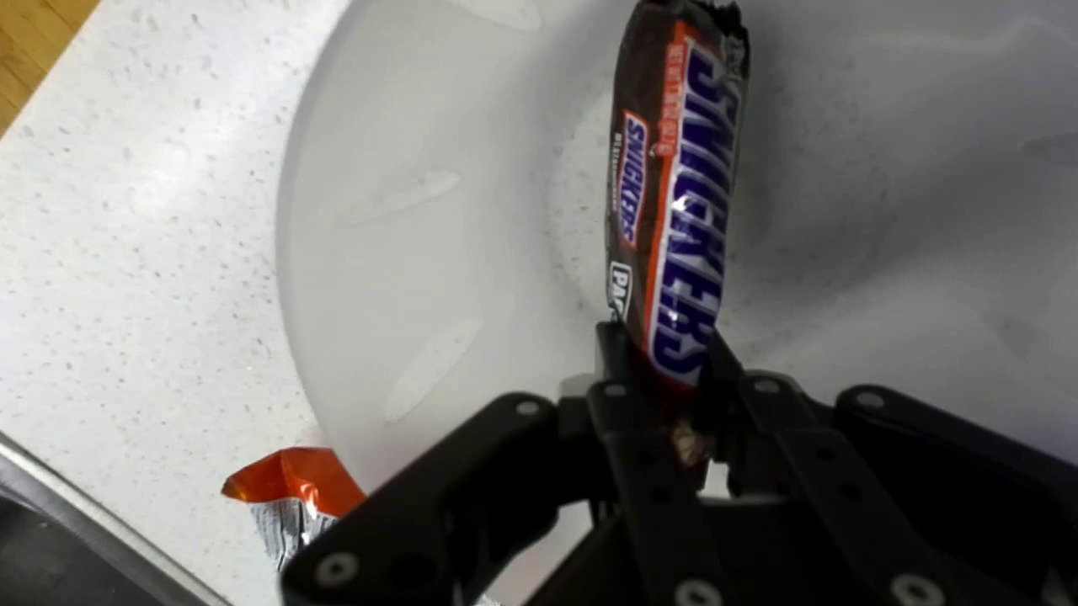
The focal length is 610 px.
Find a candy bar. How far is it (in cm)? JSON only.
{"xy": [682, 193], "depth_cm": 13.5}
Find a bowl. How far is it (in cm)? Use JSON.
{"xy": [363, 245], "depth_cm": 15.0}
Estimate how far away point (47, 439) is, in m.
0.31
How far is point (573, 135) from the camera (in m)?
0.19
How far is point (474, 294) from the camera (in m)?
0.21
